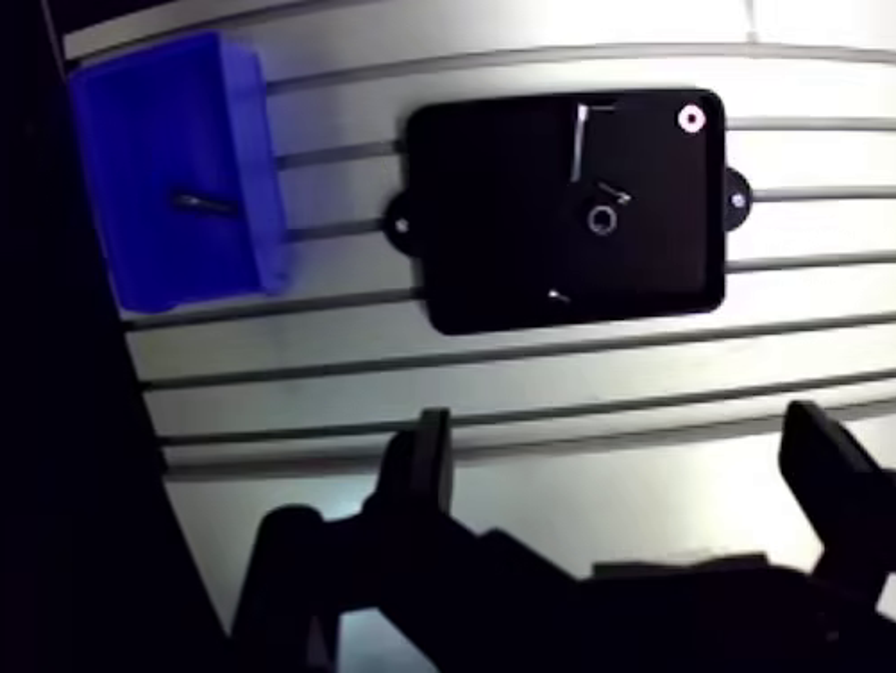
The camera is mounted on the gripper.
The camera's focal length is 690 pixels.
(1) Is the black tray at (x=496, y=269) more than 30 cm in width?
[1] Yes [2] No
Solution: [2] No
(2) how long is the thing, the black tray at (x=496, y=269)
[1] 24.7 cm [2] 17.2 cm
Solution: [1] 24.7 cm
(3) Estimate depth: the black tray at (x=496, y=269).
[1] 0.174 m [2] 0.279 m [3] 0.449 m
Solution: [3] 0.449 m
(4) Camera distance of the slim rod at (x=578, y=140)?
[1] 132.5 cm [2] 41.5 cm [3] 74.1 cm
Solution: [2] 41.5 cm
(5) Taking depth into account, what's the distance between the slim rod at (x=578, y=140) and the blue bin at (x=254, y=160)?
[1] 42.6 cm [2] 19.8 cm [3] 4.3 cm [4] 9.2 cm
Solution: [2] 19.8 cm
